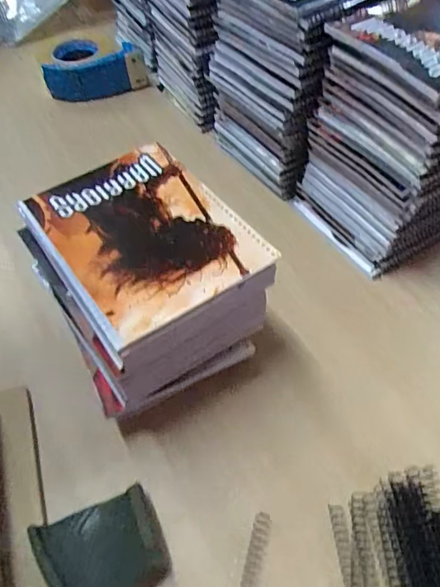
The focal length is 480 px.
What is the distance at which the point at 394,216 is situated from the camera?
51.7 centimetres

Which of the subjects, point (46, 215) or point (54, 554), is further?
point (46, 215)

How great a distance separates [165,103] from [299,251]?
0.392 meters

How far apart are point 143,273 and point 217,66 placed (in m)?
0.364

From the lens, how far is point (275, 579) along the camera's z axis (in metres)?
0.384

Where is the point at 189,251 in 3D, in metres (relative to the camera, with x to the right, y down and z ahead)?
(-0.025, -0.035, 0.399)

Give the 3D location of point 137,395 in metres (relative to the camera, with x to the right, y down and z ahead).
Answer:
(-0.070, 0.087, 0.405)

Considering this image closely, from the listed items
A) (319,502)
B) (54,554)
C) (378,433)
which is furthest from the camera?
(378,433)

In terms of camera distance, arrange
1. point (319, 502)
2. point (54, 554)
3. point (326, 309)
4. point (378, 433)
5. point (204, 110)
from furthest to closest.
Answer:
point (204, 110)
point (326, 309)
point (378, 433)
point (319, 502)
point (54, 554)

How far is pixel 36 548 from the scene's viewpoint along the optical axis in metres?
0.374

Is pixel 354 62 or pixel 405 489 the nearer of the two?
pixel 405 489

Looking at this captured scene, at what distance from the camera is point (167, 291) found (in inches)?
14.68

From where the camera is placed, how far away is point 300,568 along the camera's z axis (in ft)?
1.272

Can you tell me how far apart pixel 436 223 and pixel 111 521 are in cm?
46.7

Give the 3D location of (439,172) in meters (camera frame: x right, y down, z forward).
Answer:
(0.212, -0.117, 0.464)

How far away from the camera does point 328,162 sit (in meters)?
0.569

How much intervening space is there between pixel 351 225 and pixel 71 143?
1.508 ft

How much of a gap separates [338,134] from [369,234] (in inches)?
4.65

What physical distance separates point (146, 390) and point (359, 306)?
278mm

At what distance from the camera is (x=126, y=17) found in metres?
0.858

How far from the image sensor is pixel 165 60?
77.5cm

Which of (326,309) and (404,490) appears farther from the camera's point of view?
(326,309)

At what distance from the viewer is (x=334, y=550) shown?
39.5 centimetres
